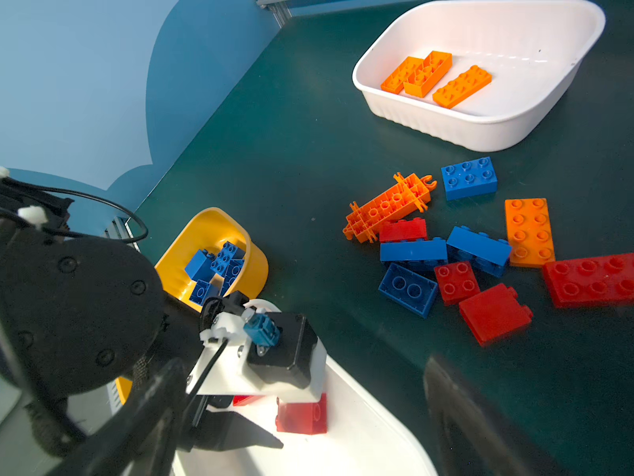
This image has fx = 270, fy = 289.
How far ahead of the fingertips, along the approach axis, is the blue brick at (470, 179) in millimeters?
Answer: Approximately 213 millimetres.
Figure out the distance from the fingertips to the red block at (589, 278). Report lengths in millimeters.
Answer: Approximately 258 millimetres.
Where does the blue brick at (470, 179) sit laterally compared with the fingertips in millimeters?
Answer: Right by 190 millimetres.
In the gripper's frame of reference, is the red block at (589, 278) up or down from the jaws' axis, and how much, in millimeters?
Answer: Down by 48 millimetres.
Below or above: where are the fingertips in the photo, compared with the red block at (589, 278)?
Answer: Below.
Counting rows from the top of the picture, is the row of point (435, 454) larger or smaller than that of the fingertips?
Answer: Larger.
